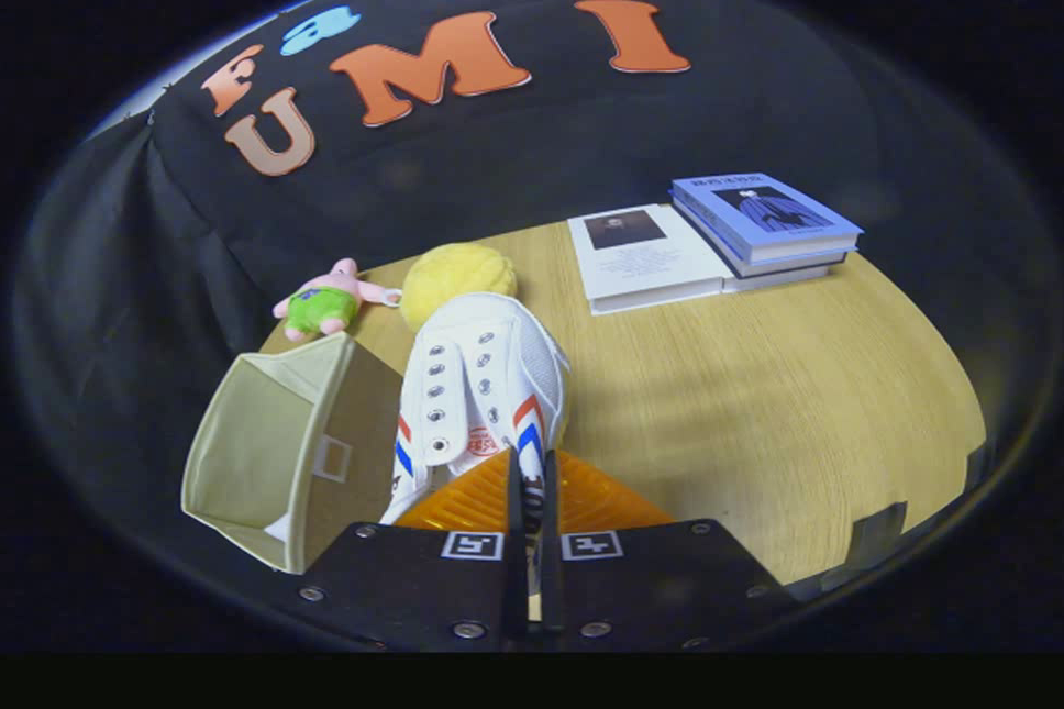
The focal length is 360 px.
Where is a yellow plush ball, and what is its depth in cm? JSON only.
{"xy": [460, 278], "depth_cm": 39.9}
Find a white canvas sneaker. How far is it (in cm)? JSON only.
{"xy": [481, 383], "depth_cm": 15.8}
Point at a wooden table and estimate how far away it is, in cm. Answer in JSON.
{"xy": [756, 405], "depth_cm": 27.8}
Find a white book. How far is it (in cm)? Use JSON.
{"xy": [646, 256], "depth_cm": 46.2}
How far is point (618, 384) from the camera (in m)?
0.34
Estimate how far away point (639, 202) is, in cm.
70.6
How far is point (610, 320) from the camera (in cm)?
41.8
